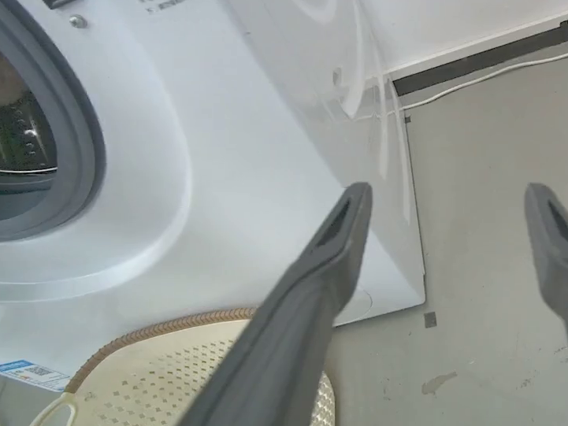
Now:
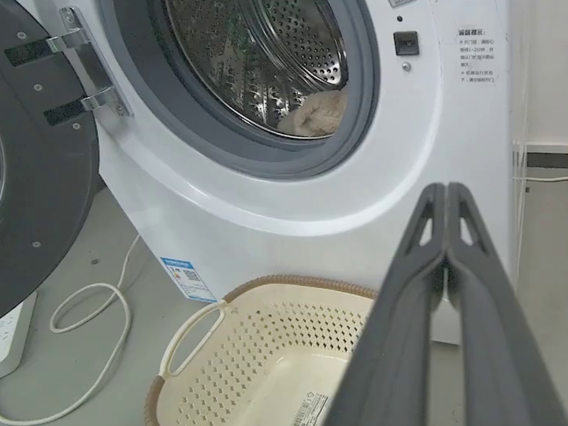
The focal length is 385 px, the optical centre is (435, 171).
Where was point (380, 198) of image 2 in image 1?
[177, 206]
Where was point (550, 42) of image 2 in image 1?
out of view
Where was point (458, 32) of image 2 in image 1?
out of view
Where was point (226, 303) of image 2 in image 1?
[71, 394]
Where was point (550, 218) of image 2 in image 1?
[437, 142]
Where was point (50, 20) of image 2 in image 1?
out of view
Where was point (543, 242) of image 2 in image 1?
[435, 169]
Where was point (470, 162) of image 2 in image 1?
[242, 122]
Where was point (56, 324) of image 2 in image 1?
out of view
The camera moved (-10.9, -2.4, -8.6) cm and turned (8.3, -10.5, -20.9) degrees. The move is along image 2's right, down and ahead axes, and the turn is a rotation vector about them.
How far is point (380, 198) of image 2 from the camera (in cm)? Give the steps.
Same point in image 1: (177, 206)
Lens distortion: small
With the camera's turn undone = (177, 206) rotated by (-8.3, 10.5, 20.9) degrees = (261, 181)
Shift in x = 261 − 380 = -119 px
Pixels from centre = 261 − 435 = -174 px
Depth = (focal length × move right − pixels from centre × move ahead) ÷ shift = (385 × (-10.9) − (-174) × (-8.6)) ÷ (-119) = (-4196.5 − 1496.4) ÷ (-119) = -5692.9 ÷ (-119) = 47.8 cm
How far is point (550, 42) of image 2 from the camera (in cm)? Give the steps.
Same point in image 1: out of view, so can't triangulate
Depth ≈ 82.4 cm
